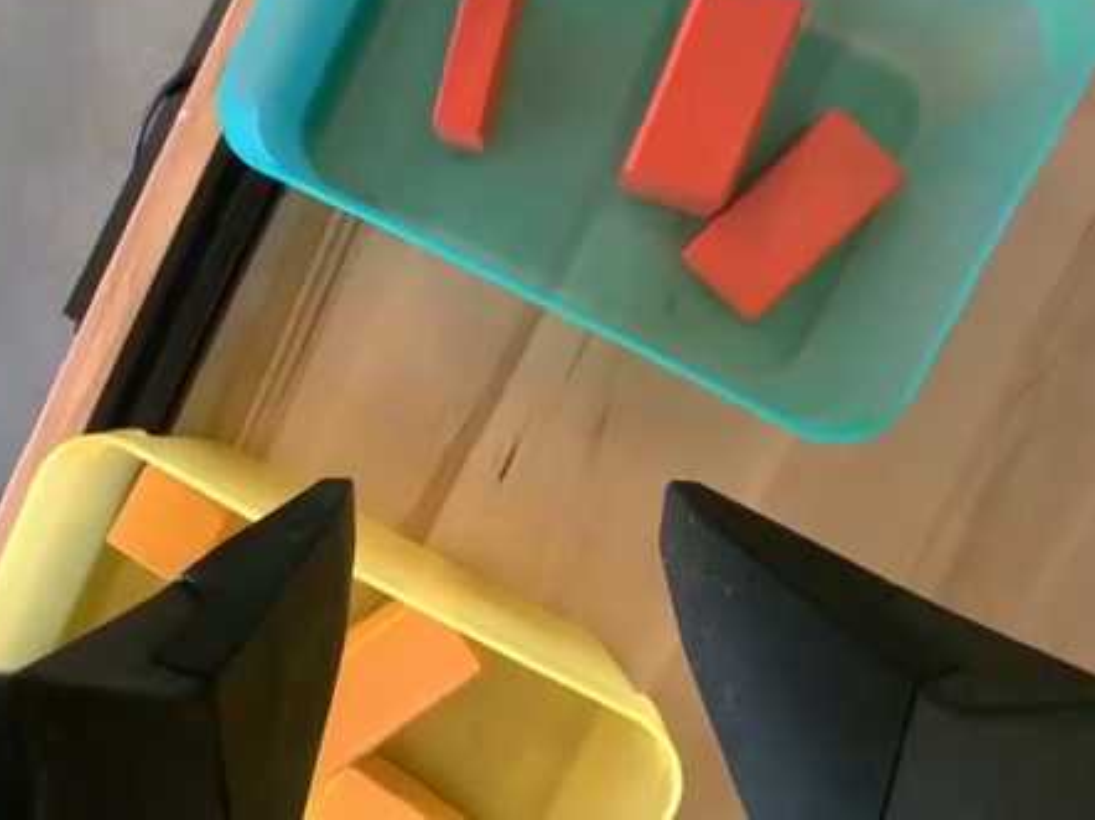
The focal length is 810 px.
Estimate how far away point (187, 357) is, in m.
0.263
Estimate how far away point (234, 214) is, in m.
0.255
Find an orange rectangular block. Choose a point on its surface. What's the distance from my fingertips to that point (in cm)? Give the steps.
Where the fingertips would meet: pixel (523, 522), depth ≈ 11.0 cm
Orange rectangular block: pixel (462, 115), depth ≈ 22.9 cm
Forward = object depth − fingertip depth = 22.9 − 11.0 = 11.9 cm
Right of the fingertips ≈ -0.6 cm
Down from the fingertips ≈ -9.5 cm
Total distance = √(forward² + right² + down²) = √(11.9² + (-0.6)² + (-9.5)²) = 15.2 cm
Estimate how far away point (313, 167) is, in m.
0.261
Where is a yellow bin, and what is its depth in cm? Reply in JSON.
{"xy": [546, 744], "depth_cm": 26.6}
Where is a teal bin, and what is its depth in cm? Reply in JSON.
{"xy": [957, 35], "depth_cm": 23.0}
